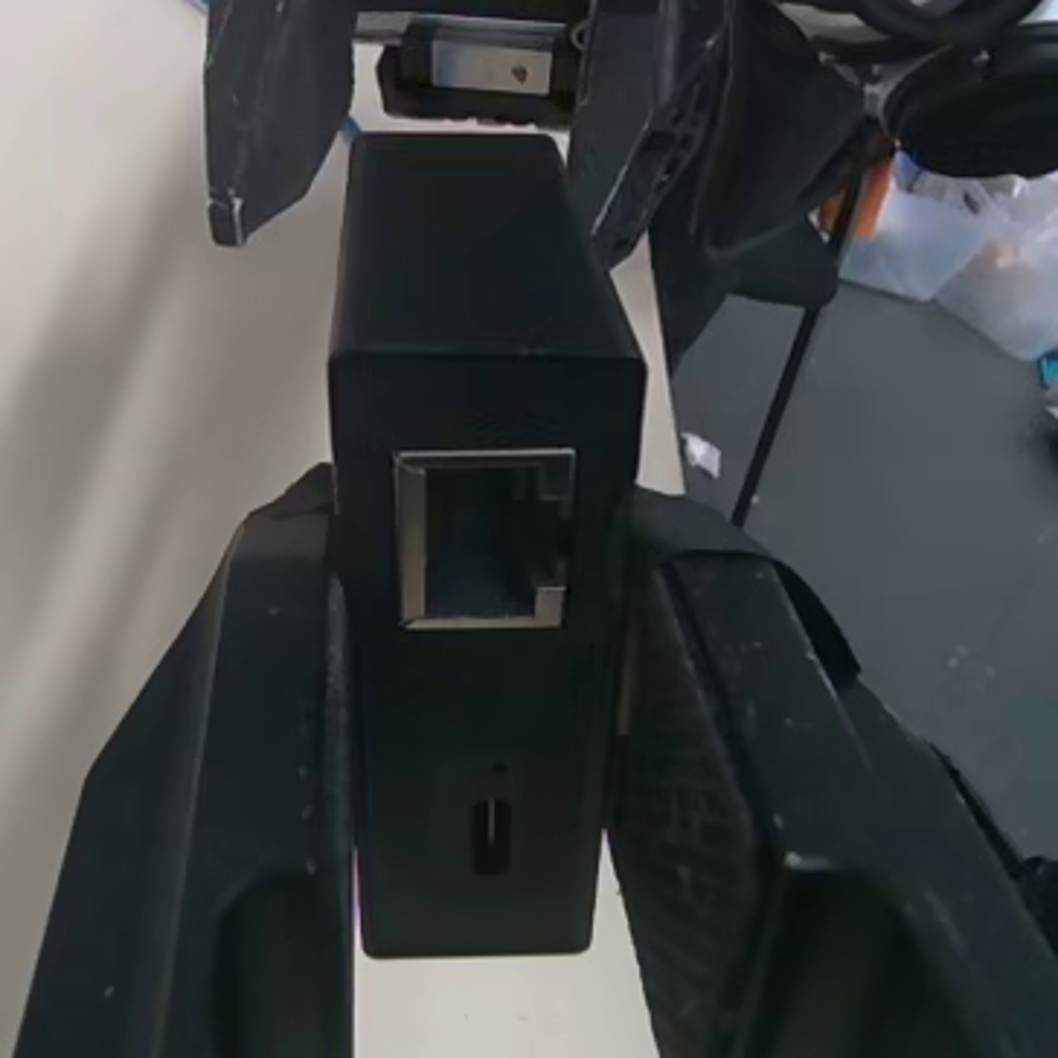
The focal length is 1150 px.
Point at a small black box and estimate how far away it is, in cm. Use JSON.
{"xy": [483, 379], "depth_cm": 7.4}
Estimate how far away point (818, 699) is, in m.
0.065
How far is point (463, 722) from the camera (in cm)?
8.1
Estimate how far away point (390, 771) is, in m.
0.084
